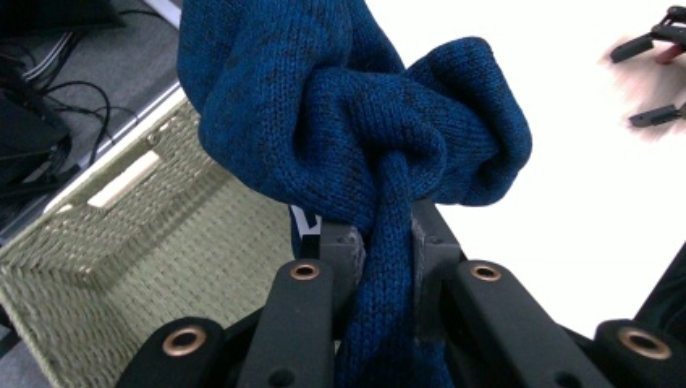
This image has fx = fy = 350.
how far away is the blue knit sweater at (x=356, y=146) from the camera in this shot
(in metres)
~0.092 m
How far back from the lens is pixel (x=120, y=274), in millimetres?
~416 mm
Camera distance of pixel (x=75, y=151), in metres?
~1.342 m
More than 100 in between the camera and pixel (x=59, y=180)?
no
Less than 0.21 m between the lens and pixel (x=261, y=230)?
no
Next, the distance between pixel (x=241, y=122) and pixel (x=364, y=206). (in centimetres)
~3.8 cm
